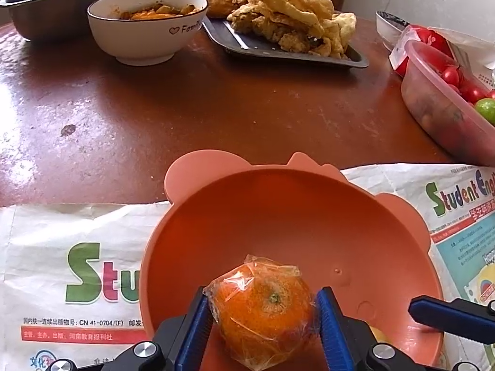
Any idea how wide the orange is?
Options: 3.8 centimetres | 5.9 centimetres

3.8 centimetres

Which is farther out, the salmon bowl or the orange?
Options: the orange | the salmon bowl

the salmon bowl

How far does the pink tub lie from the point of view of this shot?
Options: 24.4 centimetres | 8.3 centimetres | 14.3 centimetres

24.4 centimetres

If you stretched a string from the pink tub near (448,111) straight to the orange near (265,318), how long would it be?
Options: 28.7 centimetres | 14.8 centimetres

28.7 centimetres

